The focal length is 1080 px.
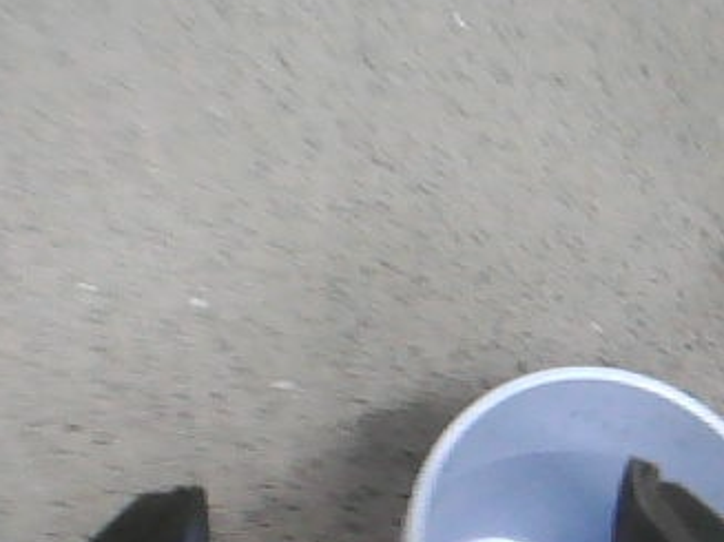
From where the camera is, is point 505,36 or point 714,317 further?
point 505,36

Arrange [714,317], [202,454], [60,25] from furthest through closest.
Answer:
[60,25]
[714,317]
[202,454]

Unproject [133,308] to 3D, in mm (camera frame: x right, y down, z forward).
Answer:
(-68, 11, 329)

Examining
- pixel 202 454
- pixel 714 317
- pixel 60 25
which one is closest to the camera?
pixel 202 454

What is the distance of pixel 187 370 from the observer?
0.322 metres

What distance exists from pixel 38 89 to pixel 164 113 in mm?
40

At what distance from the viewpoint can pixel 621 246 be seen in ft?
1.155

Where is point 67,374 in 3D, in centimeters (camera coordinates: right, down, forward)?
(-8.5, 3.0, 31.9)

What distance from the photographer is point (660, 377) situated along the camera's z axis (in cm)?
33.4

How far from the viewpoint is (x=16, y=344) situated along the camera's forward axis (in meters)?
0.321

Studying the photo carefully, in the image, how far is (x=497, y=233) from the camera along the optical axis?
35.0cm

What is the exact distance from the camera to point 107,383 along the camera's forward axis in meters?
0.318

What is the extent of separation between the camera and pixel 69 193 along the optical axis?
34.2cm

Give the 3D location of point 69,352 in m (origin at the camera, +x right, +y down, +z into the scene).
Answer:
(-0.085, 0.024, 0.321)

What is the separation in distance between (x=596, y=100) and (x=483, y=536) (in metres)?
0.159

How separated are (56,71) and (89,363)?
0.333ft

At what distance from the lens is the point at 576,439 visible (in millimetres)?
243

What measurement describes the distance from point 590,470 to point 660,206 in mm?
135

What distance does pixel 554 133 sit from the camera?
0.368 metres

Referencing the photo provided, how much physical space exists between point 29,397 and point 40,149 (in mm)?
81

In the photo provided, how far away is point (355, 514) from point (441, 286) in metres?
0.077

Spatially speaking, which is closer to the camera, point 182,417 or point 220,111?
point 182,417

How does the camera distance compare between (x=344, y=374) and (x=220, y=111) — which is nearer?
(x=344, y=374)
